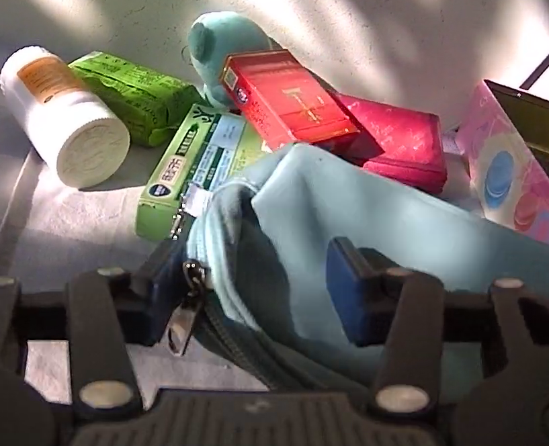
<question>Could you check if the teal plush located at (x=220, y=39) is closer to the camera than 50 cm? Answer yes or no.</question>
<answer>Yes</answer>
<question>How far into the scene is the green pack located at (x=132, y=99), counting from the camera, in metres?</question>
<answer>0.339 m</answer>
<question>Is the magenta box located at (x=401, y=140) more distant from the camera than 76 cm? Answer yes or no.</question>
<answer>No</answer>
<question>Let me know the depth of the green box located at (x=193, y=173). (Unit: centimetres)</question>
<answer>28.2 cm</answer>
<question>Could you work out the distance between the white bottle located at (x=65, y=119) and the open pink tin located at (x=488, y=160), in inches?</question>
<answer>13.0 in</answer>
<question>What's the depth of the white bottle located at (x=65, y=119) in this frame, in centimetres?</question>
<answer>26.1 cm</answer>
